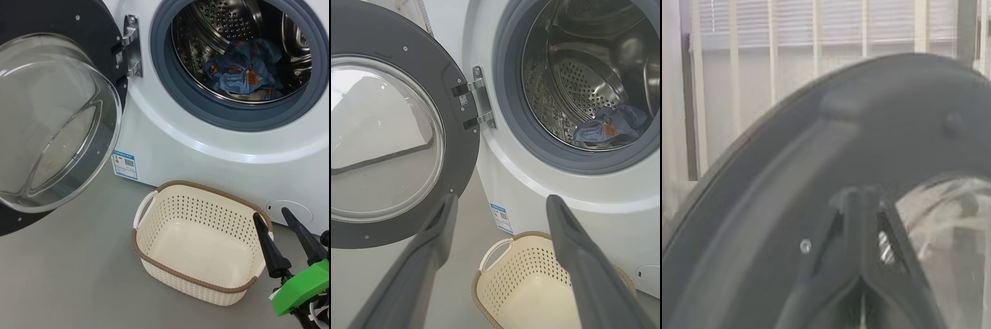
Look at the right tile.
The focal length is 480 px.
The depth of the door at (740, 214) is 22 centimetres.
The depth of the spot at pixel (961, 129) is 31 centimetres.
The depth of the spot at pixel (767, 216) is 22 centimetres.
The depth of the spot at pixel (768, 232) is 21 centimetres.
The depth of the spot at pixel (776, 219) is 21 centimetres.
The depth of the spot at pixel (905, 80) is 27 centimetres.
